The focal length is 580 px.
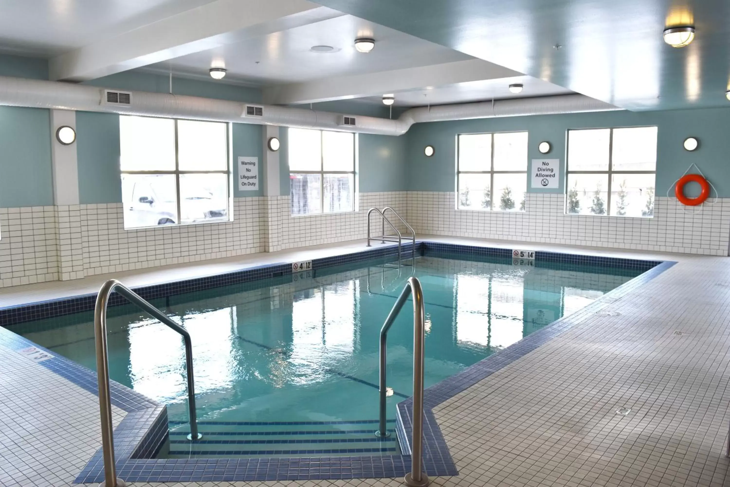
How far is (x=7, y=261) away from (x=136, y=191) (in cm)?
178

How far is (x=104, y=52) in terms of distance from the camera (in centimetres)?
562

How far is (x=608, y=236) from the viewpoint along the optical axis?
9.98m

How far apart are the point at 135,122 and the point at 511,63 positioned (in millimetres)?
5014

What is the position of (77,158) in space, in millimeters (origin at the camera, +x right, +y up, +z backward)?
(-3476, 1026, -6977)

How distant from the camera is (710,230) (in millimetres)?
9031

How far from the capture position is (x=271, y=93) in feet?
28.5

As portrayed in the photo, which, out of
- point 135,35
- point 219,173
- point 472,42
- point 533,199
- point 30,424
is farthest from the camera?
point 533,199

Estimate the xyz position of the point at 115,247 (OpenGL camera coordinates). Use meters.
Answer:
(-3.21, -0.05, -7.41)

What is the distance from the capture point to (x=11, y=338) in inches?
179

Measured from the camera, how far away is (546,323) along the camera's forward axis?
5.87m

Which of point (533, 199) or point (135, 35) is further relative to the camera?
point (533, 199)

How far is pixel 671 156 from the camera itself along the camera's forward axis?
30.2 ft

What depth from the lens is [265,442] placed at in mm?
3205

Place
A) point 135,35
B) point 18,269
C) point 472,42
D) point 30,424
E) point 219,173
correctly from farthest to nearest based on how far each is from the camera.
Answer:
point 219,173 > point 18,269 > point 135,35 > point 472,42 > point 30,424

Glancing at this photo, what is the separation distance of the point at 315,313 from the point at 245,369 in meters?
1.84

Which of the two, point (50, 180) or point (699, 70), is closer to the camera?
point (699, 70)

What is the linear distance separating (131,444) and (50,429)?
51cm

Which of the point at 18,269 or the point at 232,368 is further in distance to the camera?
the point at 18,269

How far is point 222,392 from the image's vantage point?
3.99 meters

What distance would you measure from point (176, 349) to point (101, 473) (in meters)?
2.63

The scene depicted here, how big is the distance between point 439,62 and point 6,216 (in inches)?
204

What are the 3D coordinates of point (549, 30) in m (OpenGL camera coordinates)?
(1.24, 1.44, -3.89)
